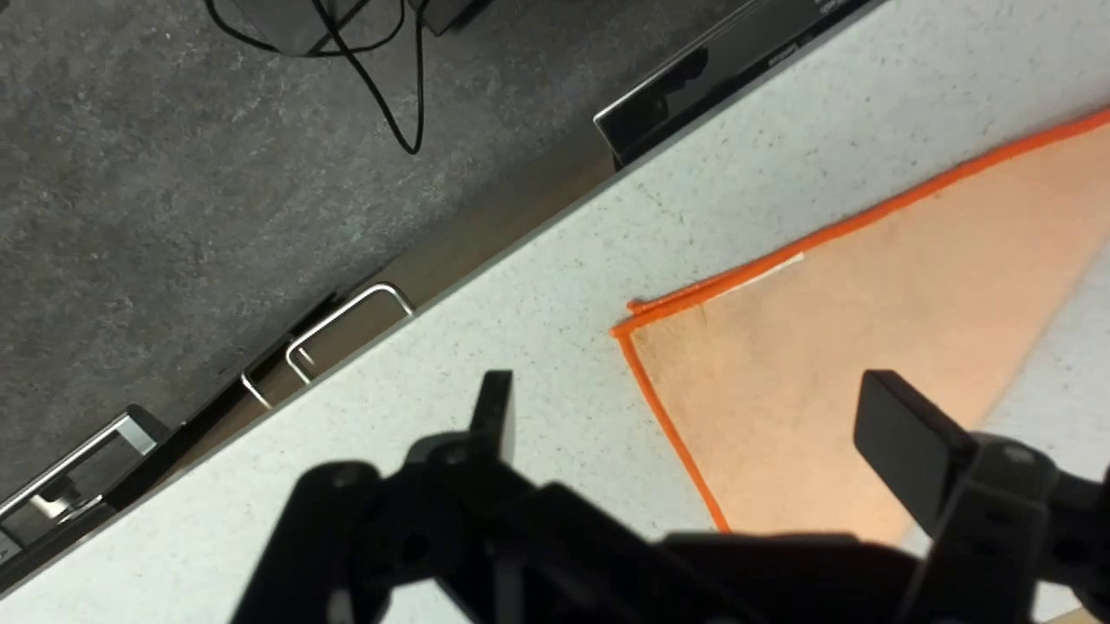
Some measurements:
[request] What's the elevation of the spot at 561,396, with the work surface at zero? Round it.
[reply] roughly 0 centimeters
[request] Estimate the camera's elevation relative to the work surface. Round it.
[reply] roughly 31 centimeters
